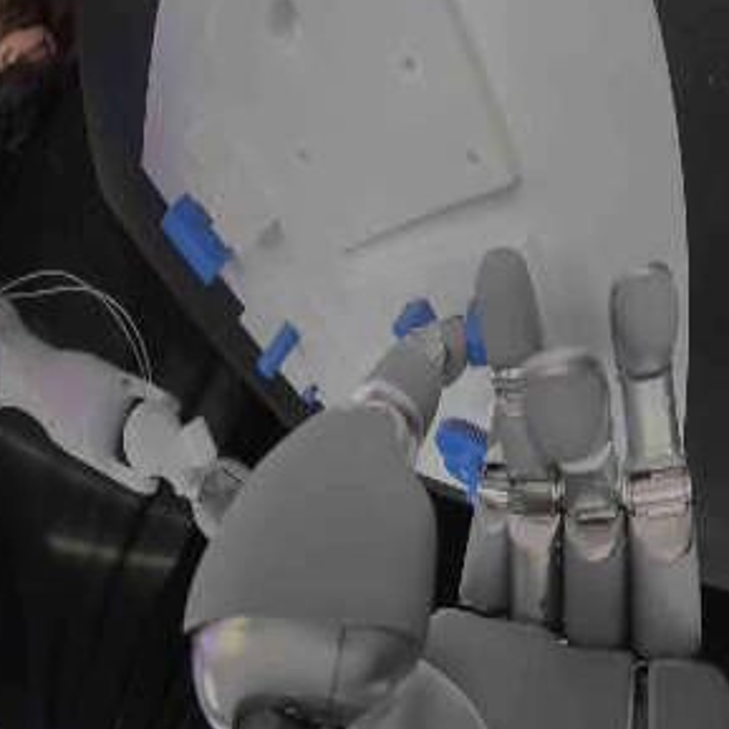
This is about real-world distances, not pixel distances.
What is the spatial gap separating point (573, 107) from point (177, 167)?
11.35 inches

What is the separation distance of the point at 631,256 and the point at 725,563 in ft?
0.719

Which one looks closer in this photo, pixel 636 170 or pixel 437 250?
pixel 636 170

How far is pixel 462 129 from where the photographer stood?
0.096 meters

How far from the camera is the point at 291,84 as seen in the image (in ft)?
0.430

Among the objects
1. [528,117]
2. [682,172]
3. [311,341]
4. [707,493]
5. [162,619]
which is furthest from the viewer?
[162,619]

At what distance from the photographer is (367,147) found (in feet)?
0.412

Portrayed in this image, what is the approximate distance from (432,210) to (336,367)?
0.560 feet

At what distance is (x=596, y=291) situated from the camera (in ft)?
0.338

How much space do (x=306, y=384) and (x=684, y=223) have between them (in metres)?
0.345

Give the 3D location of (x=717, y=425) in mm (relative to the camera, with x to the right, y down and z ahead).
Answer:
(154, 17, 94)

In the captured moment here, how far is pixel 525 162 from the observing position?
3.77 inches

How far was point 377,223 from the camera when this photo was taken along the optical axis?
0.494 feet

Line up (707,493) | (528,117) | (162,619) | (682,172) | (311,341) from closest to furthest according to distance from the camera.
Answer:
(682,172)
(528,117)
(707,493)
(311,341)
(162,619)

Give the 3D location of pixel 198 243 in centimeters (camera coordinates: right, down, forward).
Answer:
(-14.2, -8.2, 27.3)

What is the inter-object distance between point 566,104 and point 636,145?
0.073ft

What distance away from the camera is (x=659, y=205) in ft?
0.233

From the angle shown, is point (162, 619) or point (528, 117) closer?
point (528, 117)

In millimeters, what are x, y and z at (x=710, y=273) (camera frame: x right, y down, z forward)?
(110, -29, 72)

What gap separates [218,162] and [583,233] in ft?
0.644

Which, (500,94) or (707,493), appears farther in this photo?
(707,493)

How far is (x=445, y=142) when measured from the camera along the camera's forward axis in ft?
0.339

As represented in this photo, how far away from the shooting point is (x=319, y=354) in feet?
0.934
